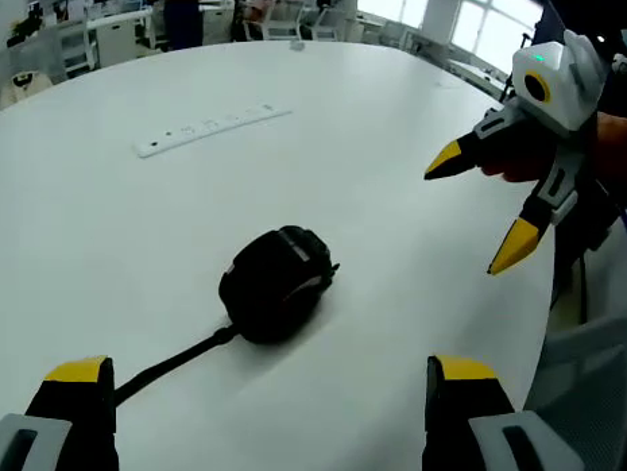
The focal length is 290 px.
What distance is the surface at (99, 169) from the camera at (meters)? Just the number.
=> 0.310
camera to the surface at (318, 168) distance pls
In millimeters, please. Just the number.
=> 400
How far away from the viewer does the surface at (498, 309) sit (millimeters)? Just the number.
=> 300
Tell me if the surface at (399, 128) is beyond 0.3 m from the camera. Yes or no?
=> yes
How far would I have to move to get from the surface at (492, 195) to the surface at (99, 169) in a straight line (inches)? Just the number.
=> 26.7
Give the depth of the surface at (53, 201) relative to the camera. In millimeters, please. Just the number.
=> 256
